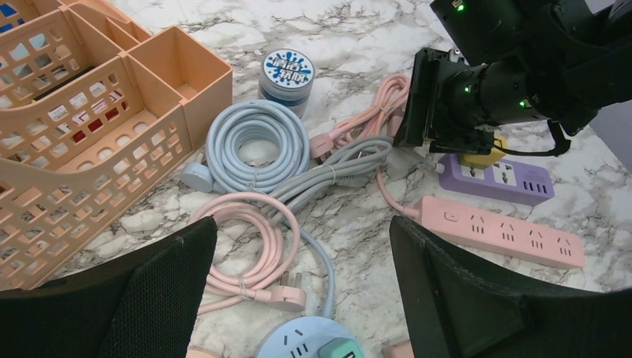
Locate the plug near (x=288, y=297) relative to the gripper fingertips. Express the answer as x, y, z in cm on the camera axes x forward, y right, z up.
(15.4, -2.1, -8.9)
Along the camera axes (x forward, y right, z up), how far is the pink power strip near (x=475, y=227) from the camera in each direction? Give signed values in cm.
(39.1, 19.0, -5.5)
